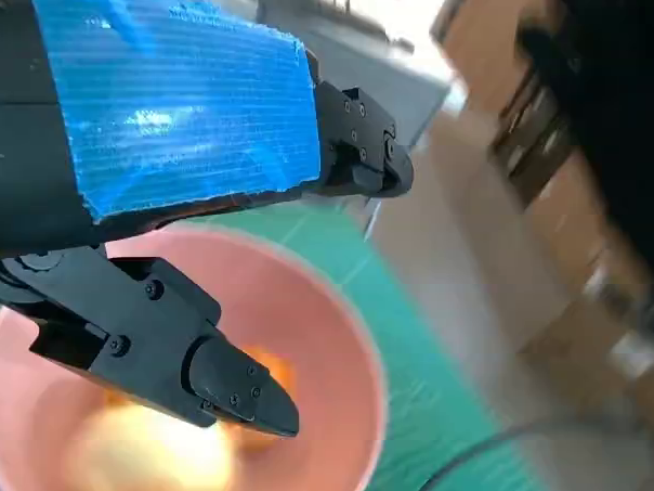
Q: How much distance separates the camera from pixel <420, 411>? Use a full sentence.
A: In this image, the depth of pixel <420, 411> is roughly 0.36 m.
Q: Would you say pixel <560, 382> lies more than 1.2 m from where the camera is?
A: yes
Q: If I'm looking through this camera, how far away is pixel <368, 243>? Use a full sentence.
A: The camera sees pixel <368, 243> at a depth of 0.52 m.
